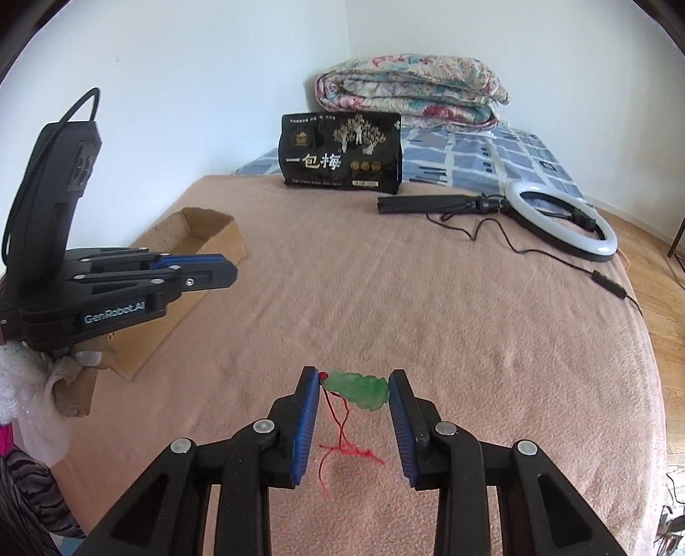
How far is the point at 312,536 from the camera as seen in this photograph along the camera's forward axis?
135mm

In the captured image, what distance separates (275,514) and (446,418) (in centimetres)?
15.8

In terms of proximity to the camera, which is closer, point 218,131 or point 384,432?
point 384,432

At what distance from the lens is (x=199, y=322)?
304 millimetres

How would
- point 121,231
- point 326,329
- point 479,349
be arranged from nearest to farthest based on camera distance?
1. point 479,349
2. point 326,329
3. point 121,231

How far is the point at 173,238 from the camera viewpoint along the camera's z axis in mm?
423

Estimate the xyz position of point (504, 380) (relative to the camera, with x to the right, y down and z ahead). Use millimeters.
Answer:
(149, 92, 210)

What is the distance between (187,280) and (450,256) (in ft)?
1.008

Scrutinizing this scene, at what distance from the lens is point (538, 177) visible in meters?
0.594

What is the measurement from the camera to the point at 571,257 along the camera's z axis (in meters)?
0.325

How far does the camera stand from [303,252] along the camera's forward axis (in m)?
0.379

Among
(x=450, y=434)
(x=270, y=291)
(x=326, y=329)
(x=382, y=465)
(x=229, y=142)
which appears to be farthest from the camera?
(x=229, y=142)

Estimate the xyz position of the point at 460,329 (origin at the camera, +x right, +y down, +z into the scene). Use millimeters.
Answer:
(119, 50, 260)

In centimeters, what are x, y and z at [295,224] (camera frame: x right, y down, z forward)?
(-7.5, -8.6, 43.7)

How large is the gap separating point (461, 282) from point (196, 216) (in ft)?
1.355

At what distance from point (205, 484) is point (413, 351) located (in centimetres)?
22.1

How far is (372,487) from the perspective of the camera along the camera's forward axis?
0.533ft

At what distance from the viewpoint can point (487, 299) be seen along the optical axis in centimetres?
28.5

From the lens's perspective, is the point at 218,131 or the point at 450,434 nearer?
the point at 450,434

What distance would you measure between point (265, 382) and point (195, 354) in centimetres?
9.7

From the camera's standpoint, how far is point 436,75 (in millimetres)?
754

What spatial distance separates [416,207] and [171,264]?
0.363 m

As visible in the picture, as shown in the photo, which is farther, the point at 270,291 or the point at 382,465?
the point at 270,291
